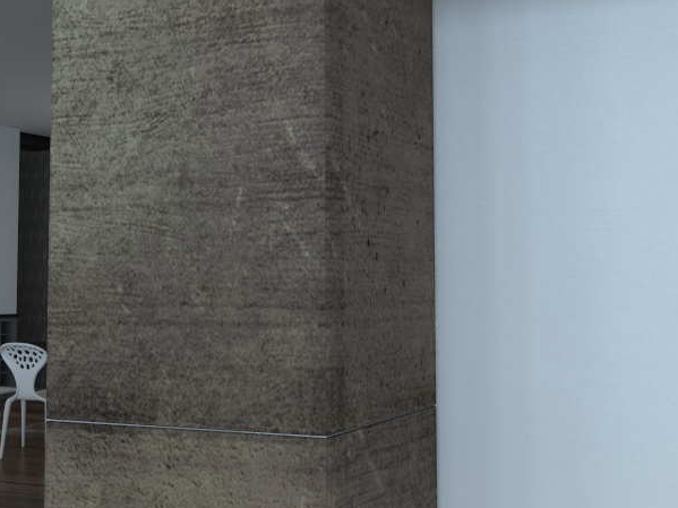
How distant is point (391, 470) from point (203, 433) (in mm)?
305

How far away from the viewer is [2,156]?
1120 centimetres

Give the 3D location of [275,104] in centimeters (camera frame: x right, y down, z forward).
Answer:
(-9, -22, 146)

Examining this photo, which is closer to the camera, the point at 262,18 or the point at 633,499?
the point at 262,18

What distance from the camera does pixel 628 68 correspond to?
5.31 ft

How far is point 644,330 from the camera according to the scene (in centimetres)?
160

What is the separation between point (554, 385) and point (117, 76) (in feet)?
2.85

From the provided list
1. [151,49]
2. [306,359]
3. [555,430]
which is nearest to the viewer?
[306,359]

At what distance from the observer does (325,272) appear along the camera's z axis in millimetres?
1413

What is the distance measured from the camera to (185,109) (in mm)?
1529

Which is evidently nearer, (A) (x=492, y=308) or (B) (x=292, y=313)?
(B) (x=292, y=313)

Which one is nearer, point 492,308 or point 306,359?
point 306,359

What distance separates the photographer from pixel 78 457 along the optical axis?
1603 millimetres

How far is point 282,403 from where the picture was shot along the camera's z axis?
1.44 meters

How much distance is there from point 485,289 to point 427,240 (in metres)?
0.13

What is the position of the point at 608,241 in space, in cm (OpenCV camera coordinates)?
(44, -2, 163)

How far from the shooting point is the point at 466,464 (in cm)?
173

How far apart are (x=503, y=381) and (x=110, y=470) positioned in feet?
2.14

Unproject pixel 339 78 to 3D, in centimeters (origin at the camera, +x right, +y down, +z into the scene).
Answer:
(0, -26, 145)

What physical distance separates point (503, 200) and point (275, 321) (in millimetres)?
496

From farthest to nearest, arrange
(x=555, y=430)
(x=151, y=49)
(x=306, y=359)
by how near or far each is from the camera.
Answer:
1. (x=555, y=430)
2. (x=151, y=49)
3. (x=306, y=359)

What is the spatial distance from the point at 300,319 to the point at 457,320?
16.3 inches

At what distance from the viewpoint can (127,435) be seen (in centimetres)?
156
